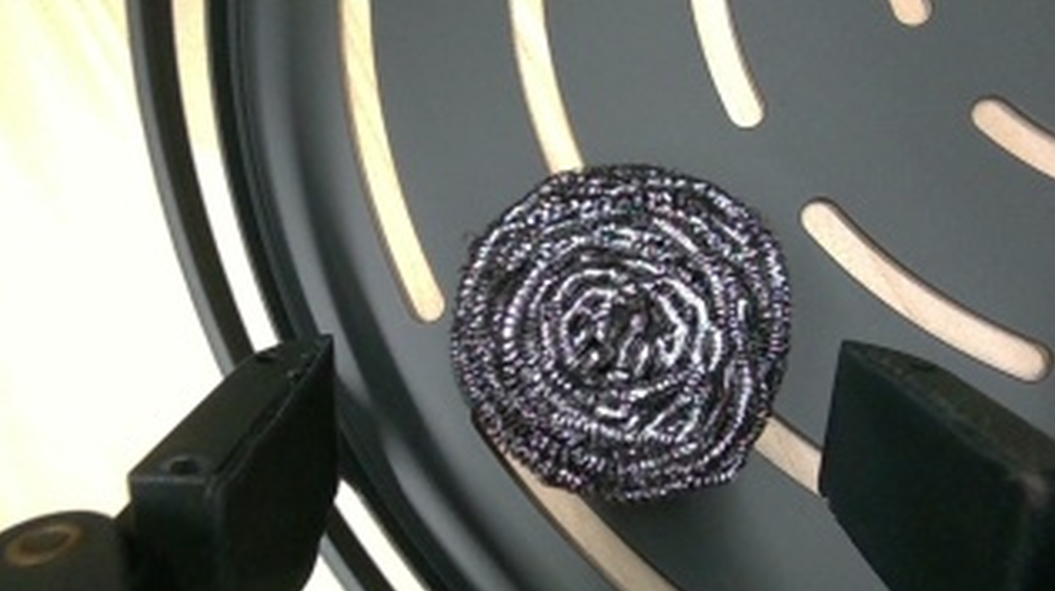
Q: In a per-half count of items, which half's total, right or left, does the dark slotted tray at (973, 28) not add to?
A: left
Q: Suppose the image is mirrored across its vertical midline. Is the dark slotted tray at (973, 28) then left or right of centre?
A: left
